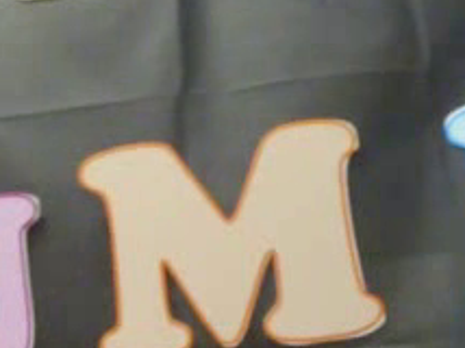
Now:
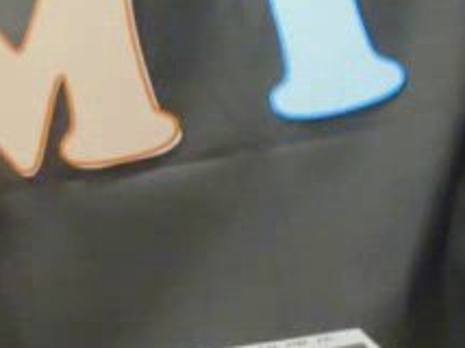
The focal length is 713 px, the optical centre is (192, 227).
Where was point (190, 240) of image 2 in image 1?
out of view
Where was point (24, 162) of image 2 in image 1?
[227, 333]
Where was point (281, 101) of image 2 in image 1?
out of view
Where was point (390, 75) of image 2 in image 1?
out of view
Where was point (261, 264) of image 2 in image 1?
out of view
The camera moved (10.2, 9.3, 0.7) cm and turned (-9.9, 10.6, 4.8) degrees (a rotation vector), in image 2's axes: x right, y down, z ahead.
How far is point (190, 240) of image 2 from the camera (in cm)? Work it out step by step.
In image 1: out of view, so can't triangulate
Depth by eye ≈ 92.0 cm
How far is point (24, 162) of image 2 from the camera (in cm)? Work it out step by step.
In image 1: (227, 333)
Lens distortion: too large to triangulate
Depth by eye ≈ 93.1 cm
